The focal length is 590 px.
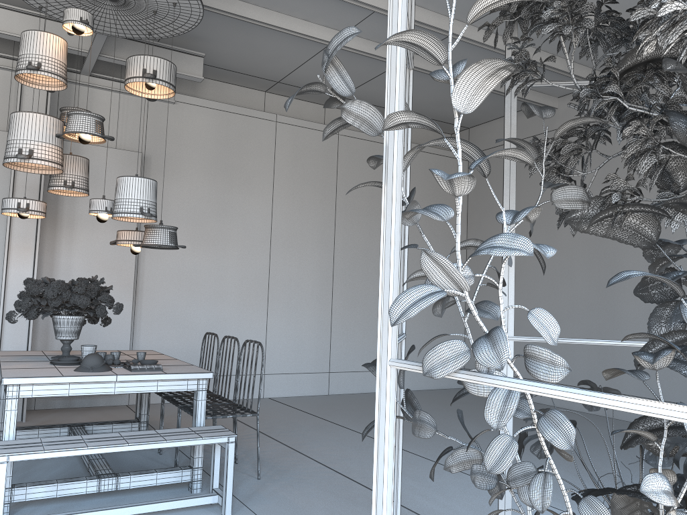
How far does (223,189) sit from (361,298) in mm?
2577

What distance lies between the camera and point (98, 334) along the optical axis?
676 cm

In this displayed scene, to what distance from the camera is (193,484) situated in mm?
3925

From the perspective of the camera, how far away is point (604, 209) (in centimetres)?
189

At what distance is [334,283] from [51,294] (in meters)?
4.74

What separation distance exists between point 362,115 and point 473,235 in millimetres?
8216

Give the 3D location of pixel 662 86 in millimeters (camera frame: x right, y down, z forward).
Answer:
(1118, -599, 2086)

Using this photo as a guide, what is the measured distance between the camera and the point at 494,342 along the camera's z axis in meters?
1.14

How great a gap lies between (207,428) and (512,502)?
6.83 ft

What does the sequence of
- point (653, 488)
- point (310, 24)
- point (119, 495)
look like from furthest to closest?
point (310, 24) → point (119, 495) → point (653, 488)

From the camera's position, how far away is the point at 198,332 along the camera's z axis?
7523 mm

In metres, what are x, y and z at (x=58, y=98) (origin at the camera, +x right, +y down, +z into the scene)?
(-3.27, -1.83, 6.83)

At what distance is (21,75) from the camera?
4.34 meters

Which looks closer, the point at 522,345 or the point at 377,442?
the point at 377,442

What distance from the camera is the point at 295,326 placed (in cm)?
821

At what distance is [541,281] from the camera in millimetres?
8473

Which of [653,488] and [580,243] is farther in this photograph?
[580,243]

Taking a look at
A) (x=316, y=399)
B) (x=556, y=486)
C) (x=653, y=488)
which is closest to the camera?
(x=653, y=488)

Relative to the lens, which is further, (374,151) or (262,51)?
(374,151)

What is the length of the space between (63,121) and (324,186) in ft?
13.9

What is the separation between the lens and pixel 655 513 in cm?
172

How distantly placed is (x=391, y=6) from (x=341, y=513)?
3.02m

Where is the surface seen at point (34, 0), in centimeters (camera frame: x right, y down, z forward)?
(-253, -211, 487)
